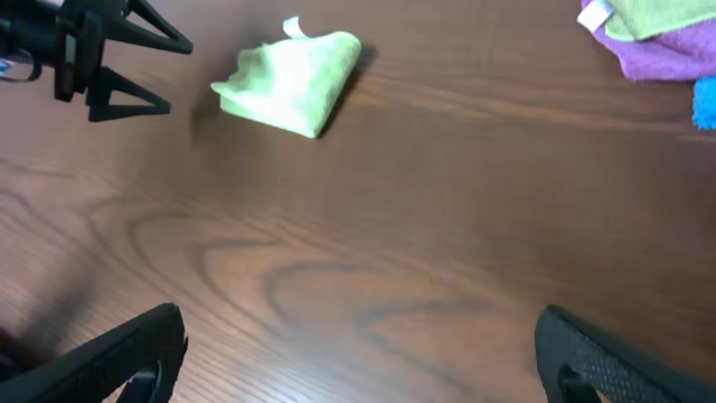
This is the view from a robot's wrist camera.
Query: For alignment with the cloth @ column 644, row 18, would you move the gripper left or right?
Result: From what I can see, right.
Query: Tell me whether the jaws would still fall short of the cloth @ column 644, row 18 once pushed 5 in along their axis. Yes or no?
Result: yes
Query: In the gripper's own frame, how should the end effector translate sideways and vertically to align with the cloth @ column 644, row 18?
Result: Move 10.4 in right and 3.4 in up.
